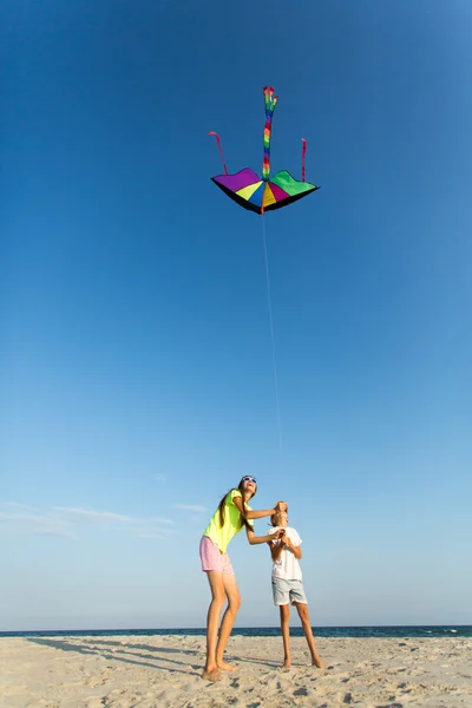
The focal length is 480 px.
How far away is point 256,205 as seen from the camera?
640 cm

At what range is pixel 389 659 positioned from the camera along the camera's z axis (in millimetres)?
4496

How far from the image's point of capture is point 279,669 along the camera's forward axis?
3.99 meters

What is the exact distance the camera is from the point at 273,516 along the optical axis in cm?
443

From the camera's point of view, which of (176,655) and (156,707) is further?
(176,655)

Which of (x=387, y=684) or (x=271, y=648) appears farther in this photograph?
(x=271, y=648)

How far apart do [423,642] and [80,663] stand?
405 centimetres

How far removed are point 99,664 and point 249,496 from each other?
226cm

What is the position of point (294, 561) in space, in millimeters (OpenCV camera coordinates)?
(529, 1875, 4305)

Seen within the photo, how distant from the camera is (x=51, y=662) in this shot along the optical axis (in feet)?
15.3

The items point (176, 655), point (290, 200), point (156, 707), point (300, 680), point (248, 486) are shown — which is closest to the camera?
point (156, 707)

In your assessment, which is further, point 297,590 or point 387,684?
point 297,590

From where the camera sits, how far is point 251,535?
13.6 ft

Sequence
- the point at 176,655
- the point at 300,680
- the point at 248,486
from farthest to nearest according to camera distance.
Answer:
the point at 176,655
the point at 248,486
the point at 300,680

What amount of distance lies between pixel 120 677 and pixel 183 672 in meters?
0.51

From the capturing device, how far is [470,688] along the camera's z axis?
3059 mm

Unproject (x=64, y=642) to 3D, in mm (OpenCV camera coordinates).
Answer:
(-2462, 4137, 6816)

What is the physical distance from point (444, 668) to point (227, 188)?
18.7ft

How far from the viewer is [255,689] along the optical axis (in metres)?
3.22

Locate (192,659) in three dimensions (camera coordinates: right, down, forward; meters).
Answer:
(-0.43, 3.07, 4.79)

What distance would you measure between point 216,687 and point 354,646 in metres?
3.20

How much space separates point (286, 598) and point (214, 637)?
2.56 feet

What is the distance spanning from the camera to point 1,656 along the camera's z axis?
196 inches
